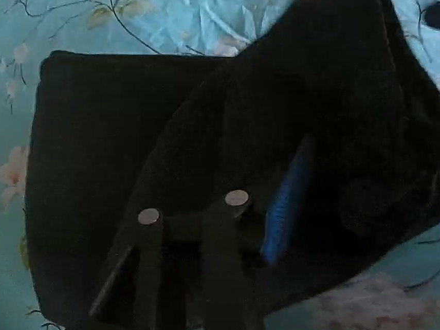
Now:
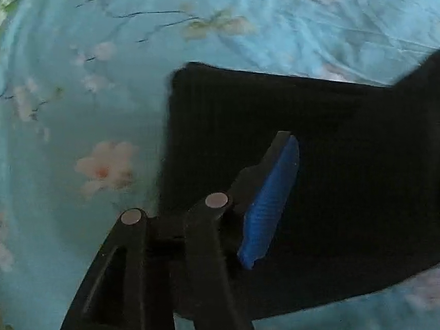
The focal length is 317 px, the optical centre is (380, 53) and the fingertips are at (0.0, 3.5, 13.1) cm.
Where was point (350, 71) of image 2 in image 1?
[246, 41]
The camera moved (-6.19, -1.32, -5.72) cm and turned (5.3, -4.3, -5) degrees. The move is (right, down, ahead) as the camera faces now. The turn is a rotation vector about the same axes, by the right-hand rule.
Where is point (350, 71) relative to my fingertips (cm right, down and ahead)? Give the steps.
Match in image 1: (246, 41)
Lens distortion: too large to triangulate
Estimated depth ~ 31.7 cm
Right of the camera = (x - centre x) * depth / focal length = (350 - 380) * 31.7 / 317 = -3.0 cm
Down from the camera = (y - centre y) * depth / focal length = (71 - 53) * 31.7 / 317 = 1.8 cm
From the fingertips = (right, down, depth) - fingertips = (-3.0, 1.8, 31.7) - (0.0, 3.5, 13.1) = (-3.0, -1.7, 18.6) cm
Between the fingers? no
